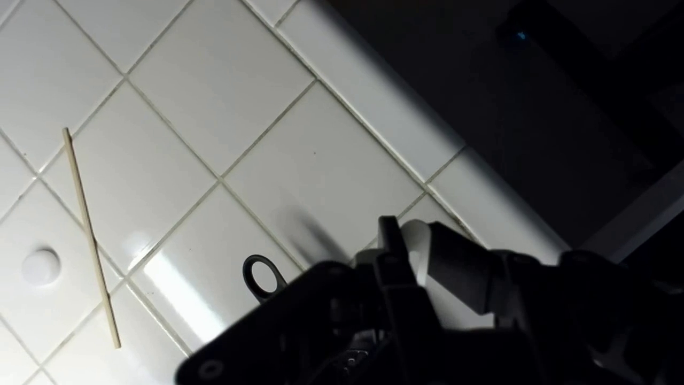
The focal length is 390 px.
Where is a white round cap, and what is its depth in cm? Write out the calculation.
Position in the image: (41, 266)
Edge pixels: (34, 252), (48, 284)
Span in the image = √((48 − 34)² + (284 − 252)²) = 35 px
True span ≈ 2.9 cm
Distance = focal length × true span / span in the image = 390 × 2.9 / 35 = 32.3 cm
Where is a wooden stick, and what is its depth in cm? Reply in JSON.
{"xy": [89, 230], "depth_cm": 31.5}
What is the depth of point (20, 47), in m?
0.324
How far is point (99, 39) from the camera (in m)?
0.311
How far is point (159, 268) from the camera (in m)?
0.307
